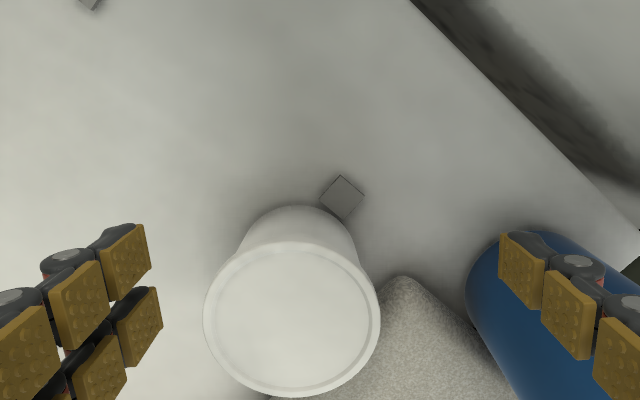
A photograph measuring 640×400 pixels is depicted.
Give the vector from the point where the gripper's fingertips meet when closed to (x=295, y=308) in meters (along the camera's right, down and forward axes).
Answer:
(-0.016, 0.038, 0.083)

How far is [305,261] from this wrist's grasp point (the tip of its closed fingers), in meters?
0.07

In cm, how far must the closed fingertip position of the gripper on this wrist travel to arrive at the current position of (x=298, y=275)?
8.0

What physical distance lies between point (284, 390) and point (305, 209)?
0.395ft

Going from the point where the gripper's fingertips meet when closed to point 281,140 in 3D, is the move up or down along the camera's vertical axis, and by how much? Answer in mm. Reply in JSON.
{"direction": "up", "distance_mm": 68}

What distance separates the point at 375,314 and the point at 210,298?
95mm

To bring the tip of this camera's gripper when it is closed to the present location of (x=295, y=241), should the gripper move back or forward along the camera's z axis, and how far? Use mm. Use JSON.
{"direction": "forward", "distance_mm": 70}

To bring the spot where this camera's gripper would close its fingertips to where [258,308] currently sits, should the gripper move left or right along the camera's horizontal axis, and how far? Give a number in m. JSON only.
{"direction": "left", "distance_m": 0.038}

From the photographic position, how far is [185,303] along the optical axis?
34.8 cm

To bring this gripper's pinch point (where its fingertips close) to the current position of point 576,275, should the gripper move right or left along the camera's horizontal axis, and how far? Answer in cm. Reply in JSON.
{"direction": "right", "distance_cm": 7.3}

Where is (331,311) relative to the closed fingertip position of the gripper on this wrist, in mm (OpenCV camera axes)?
(5, 40, 83)

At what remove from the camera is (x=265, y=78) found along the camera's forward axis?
0.976ft

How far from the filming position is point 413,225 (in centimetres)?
32.9

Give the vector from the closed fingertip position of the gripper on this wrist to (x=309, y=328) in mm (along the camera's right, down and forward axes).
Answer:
(-8, 51, 87)

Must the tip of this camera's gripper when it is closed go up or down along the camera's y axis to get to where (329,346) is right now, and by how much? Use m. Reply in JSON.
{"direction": "down", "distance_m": 0.062}

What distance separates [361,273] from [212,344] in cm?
9.8

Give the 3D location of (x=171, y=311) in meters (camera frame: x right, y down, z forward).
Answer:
(-0.120, 0.090, 0.350)

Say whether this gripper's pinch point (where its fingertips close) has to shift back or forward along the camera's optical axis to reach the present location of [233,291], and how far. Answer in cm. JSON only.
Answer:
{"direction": "forward", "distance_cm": 7.9}

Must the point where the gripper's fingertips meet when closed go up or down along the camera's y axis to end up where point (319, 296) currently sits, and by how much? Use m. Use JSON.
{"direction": "down", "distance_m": 0.030}

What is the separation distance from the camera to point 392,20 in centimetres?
28.7
